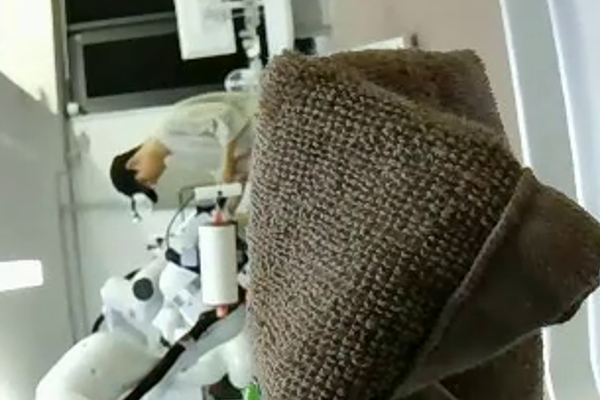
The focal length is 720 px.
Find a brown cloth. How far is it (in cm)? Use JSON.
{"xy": [416, 259], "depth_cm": 10.5}
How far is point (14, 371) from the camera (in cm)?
420.9
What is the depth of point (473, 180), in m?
0.10
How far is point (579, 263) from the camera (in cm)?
11.0
